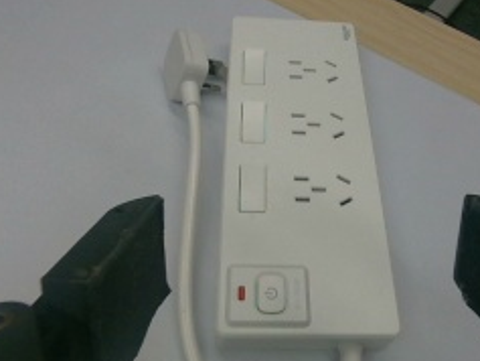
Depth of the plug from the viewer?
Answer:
Around 10.3 inches
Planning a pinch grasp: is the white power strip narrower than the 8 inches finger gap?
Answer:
Yes
